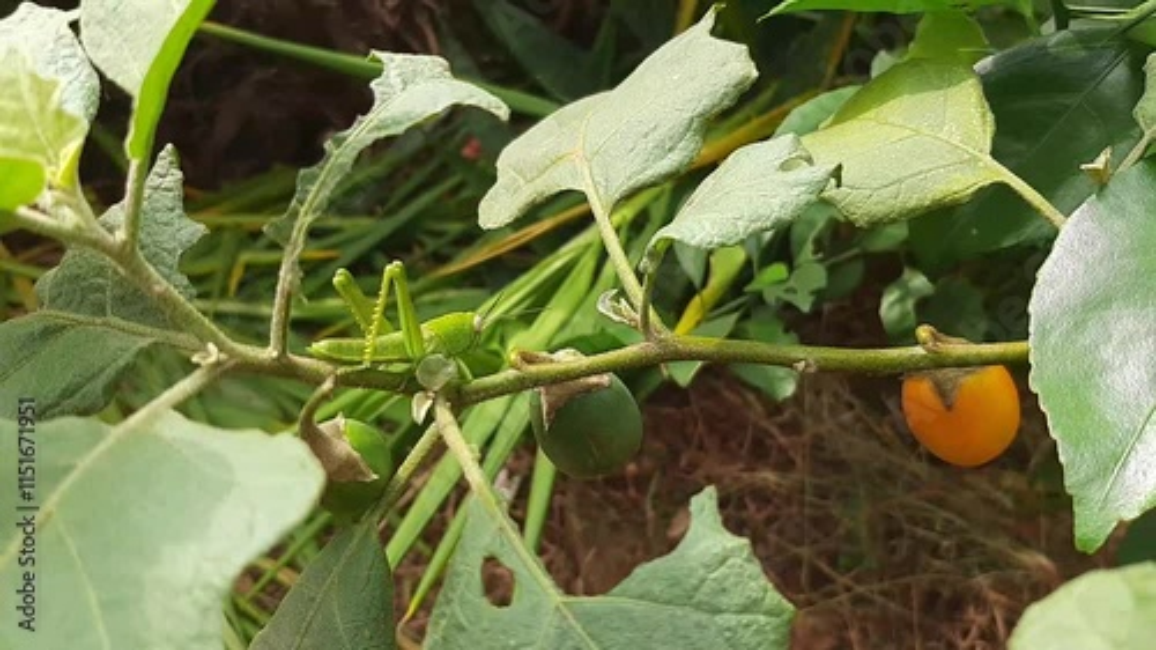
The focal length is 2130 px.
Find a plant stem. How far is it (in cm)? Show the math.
Pixel: (740, 355)
Edge pixels: (458, 392), (1027, 350)
Size in the image = sqrt((1027 - 458)^2 + (392 - 350)^2) = 571 px
Physical size ≈ 11.5 cm
Distance from the camera = focal length * physical size / size in the image = 2130 * 11.5 / 571 = 42.9 cm
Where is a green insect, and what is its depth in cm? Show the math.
Pixel: (394, 338)
Edge pixels: (310, 345), (479, 334)
Size in the image = sqrt((479 - 310)^2 + (345 - 334)^2) = 169 px
Physical size ≈ 3.4 cm
Distance from the camera = focal length * physical size / size in the image = 2130 * 3.4 / 169 = 42.9 cm
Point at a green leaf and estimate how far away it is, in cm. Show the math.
Pixel: (623, 128)
Edge pixels: (479, 216), (747, 56)
Size in the image = sqrt((747 - 479)^2 + (216 - 56)^2) = 312 px
Physical size ≈ 6.7 cm
Distance from the camera = focal length * physical size / size in the image = 2130 * 6.7 / 312 = 45.7 cm
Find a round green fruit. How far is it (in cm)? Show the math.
Pixel: (588, 426)
Edge pixels: (530, 412), (641, 438)
Size in the image = sqrt((641 - 530)^2 + (438 - 412)^2) = 114 px
Physical size ≈ 2.4 cm
Distance from the camera = focal length * physical size / size in the image = 2130 * 2.4 / 114 = 44.8 cm
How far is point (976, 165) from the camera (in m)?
0.454
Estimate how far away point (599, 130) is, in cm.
46.9
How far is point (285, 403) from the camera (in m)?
0.728
